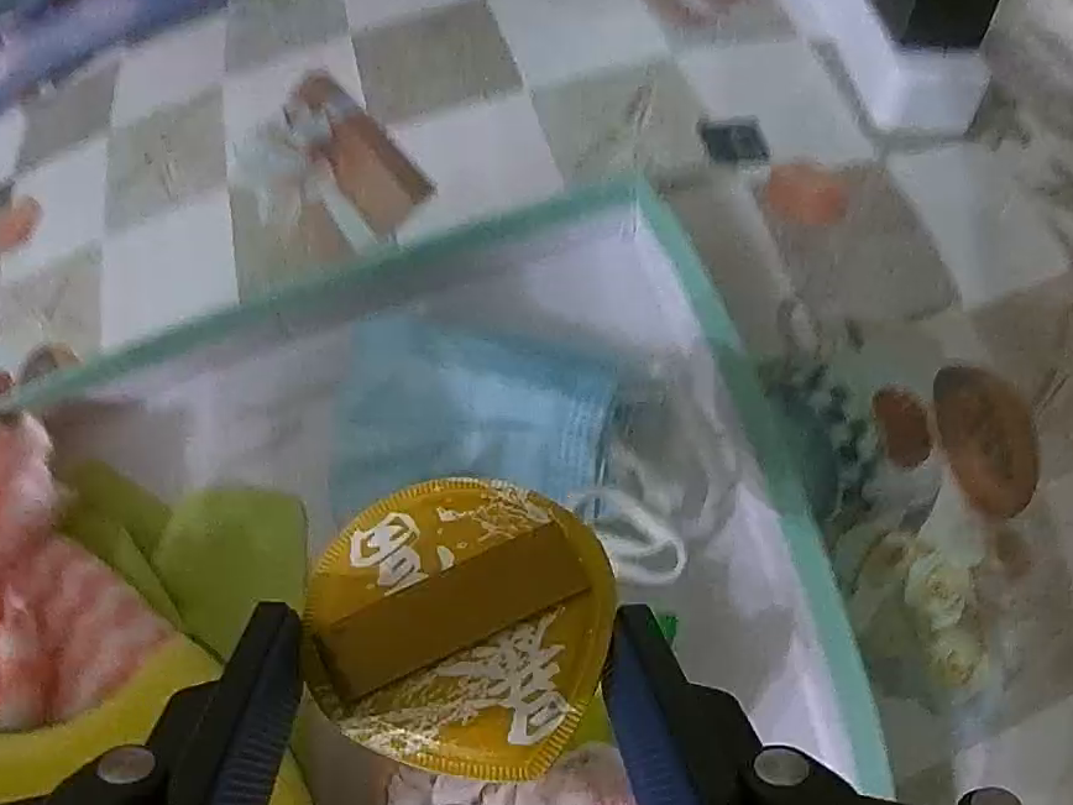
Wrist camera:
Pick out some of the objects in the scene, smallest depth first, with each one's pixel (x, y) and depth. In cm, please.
1. blue face mask: [419, 400]; 21.6 cm
2. green cloth: [221, 553]; 23.3 cm

